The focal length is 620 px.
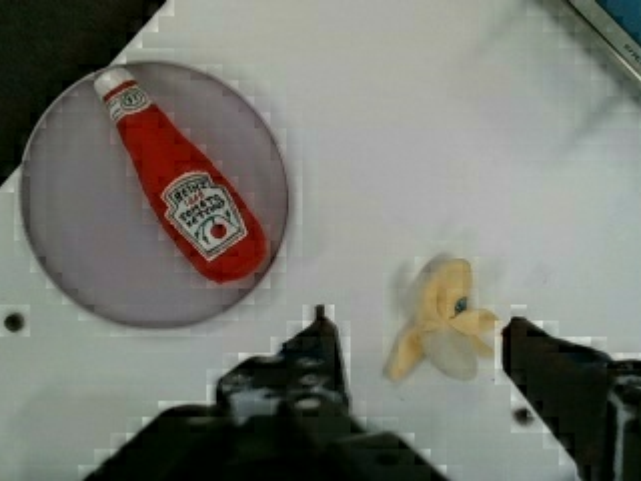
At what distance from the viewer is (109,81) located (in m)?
0.52

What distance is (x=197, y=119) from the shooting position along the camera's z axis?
0.55 m

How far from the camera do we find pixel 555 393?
0.15 m

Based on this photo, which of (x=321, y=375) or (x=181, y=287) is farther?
(x=181, y=287)

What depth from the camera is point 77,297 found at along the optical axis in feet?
1.73

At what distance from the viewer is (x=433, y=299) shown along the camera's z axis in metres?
0.57

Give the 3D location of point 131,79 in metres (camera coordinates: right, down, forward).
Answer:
(-0.162, -0.138, 0.523)

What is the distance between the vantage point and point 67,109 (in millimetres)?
521

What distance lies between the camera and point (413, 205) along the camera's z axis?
0.57 m

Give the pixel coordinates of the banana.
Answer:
[441, 321]

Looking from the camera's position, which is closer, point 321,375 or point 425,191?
point 321,375

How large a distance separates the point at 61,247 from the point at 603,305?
1.616 feet

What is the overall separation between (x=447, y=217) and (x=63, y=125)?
13.75 inches

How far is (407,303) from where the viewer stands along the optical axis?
572mm

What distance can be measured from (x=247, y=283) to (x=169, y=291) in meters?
0.07

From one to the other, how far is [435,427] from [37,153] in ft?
1.40

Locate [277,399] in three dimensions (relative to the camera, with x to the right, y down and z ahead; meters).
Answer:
(-0.008, 0.029, 0.112)
